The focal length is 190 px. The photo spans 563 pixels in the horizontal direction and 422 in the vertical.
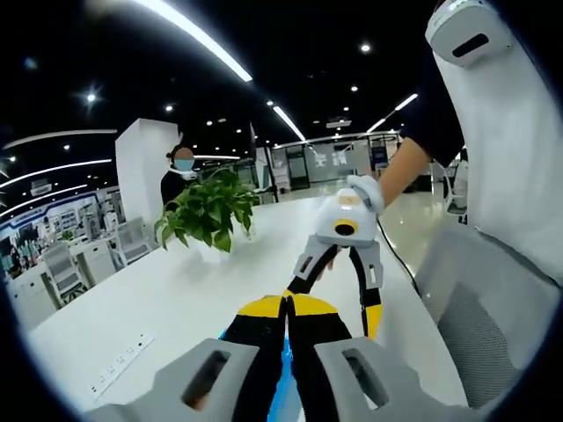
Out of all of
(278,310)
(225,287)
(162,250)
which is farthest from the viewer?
(162,250)

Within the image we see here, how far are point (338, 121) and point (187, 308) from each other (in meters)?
6.008

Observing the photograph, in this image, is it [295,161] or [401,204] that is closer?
[401,204]

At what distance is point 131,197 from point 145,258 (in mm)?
2736

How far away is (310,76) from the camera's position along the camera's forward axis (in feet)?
9.797

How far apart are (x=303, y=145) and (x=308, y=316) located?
5.845 metres

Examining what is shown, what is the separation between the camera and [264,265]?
1.957 feet

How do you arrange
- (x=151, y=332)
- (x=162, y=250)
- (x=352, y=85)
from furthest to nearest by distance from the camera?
(x=352, y=85) > (x=162, y=250) > (x=151, y=332)

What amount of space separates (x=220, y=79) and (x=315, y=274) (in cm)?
349.8

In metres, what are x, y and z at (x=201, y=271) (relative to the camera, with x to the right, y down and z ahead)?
(-0.304, 0.219, 0.606)

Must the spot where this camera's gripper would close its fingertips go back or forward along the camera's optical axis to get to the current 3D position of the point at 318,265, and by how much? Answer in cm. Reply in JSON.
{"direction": "forward", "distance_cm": 12.3}

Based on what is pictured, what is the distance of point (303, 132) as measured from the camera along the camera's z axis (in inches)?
213.47

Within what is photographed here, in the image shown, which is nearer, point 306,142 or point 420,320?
point 420,320

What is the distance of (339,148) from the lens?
5.436 m

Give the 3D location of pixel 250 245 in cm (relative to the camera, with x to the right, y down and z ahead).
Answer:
(-15.3, 15.1, 79.8)

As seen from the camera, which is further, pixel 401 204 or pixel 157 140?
pixel 401 204

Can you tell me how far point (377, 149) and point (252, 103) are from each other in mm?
4173

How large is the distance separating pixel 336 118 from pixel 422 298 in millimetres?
5927

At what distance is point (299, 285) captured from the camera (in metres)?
0.236

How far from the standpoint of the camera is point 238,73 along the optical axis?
1977 millimetres

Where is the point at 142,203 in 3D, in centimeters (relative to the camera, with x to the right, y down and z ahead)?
(-241.5, -13.4, 247.6)

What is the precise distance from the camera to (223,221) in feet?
1.950

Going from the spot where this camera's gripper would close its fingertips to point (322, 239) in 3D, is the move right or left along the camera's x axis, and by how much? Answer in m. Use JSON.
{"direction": "right", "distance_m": 0.046}

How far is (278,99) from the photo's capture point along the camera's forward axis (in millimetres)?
3749

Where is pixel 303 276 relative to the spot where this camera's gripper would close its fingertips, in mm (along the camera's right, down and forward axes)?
(21, 28, 119)

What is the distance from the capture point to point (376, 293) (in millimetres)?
192

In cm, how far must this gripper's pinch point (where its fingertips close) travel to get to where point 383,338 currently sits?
25.3
